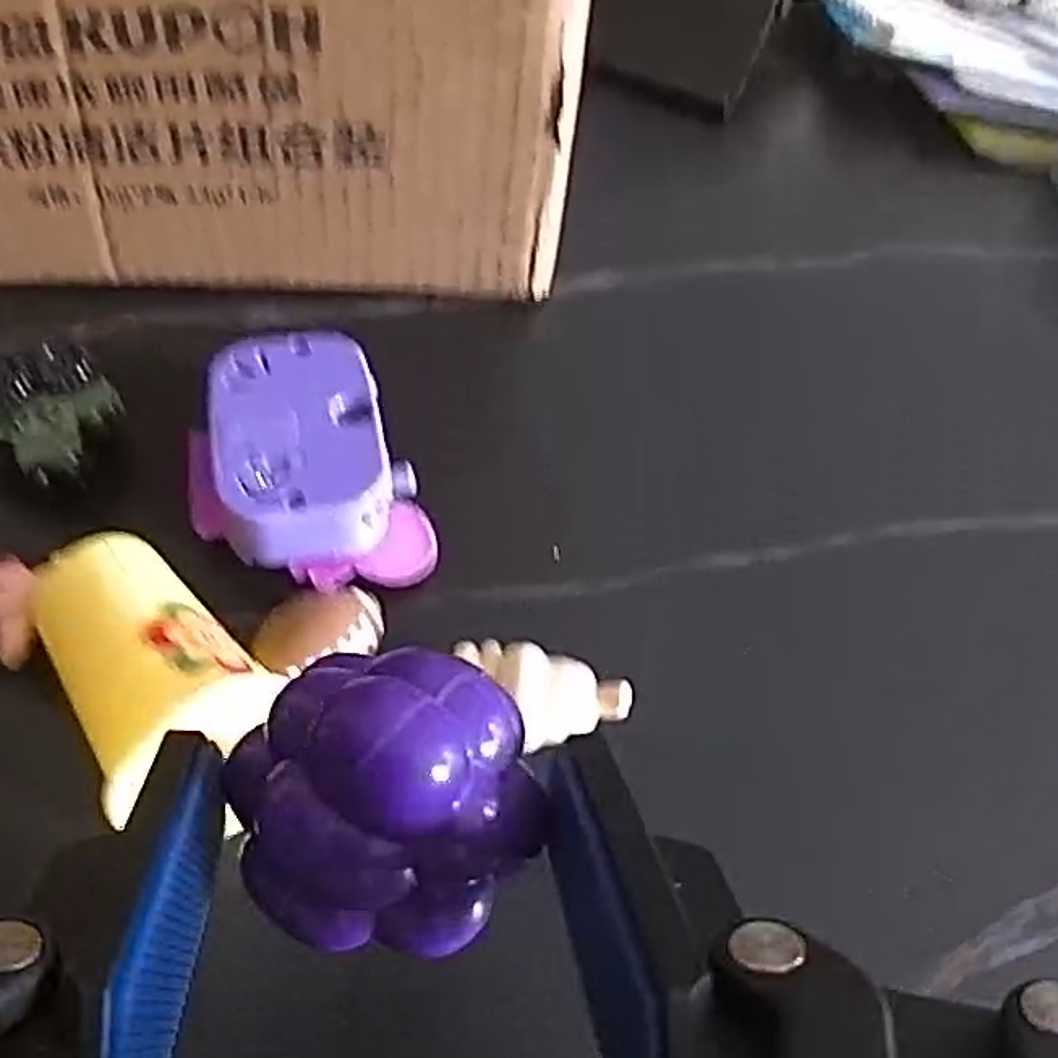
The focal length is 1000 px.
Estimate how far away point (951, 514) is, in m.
0.241
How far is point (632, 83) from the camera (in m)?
0.385
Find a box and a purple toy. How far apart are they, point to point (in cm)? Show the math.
Box: pixel (172, 0), depth ≈ 22.0 cm
Purple toy: pixel (389, 797), depth ≈ 10.0 cm
Gap in the image plane ≈ 16.0 cm
Depth gap = 22.0 − 10.0 = 12.0 cm
Distance = √(gap in the image plane² + depth gap²) = √(16.0² + 12.0²) = 20.0 cm
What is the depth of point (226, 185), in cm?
26.5
